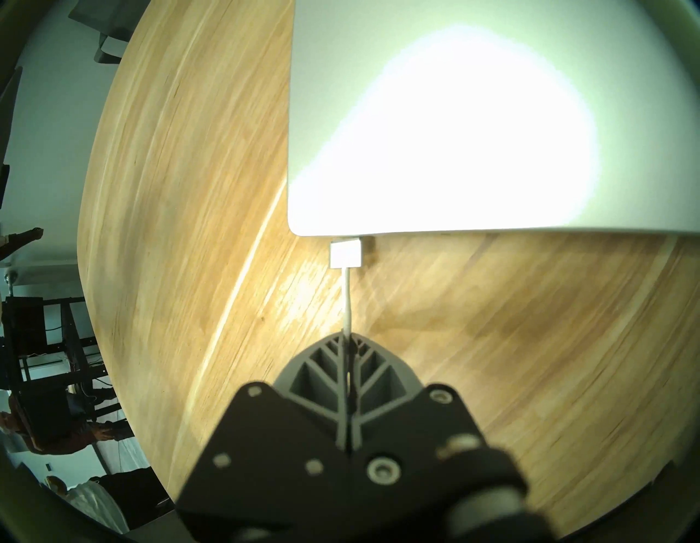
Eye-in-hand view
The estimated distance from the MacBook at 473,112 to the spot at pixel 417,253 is 5.8cm.
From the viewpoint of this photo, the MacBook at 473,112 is 8.8cm away.
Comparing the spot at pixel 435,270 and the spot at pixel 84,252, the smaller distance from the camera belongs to the spot at pixel 435,270.
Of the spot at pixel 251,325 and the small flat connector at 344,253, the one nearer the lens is the small flat connector at 344,253.
